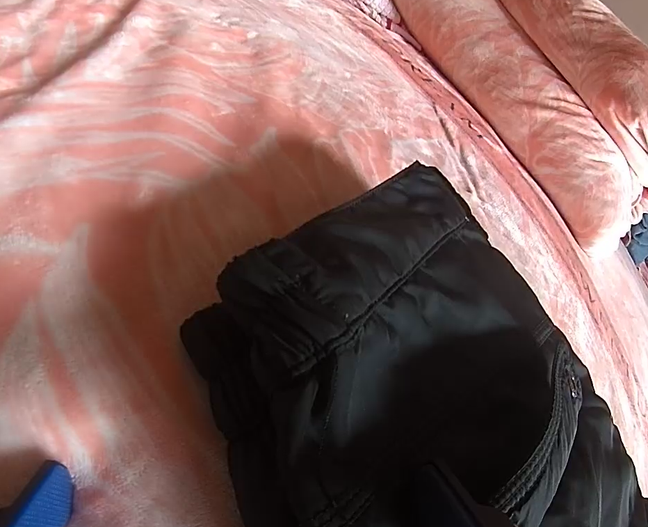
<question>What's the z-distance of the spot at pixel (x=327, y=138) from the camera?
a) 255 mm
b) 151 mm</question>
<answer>a</answer>
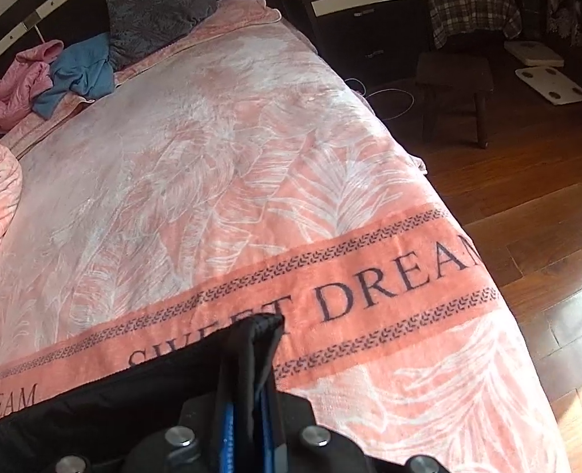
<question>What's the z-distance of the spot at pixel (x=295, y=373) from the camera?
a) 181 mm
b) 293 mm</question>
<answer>b</answer>
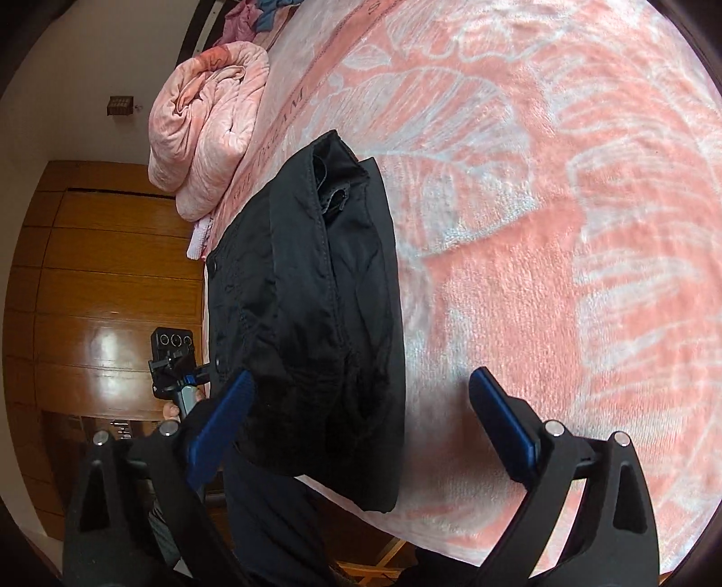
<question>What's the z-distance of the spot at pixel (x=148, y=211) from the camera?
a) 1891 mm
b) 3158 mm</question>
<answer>a</answer>
